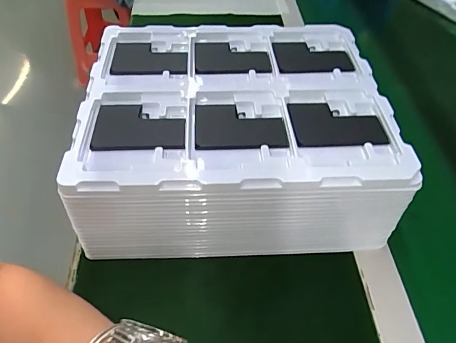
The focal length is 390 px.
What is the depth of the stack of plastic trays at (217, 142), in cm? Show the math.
Opposite edges: (56, 176), (421, 167)
True size ≈ 43.3 cm
Size in the image = √((421 - 56)² + (176 - 167)²) = 365 px
Distance = focal length × true size / size in the image = 390 × 43.3 / 365 = 46.3 cm
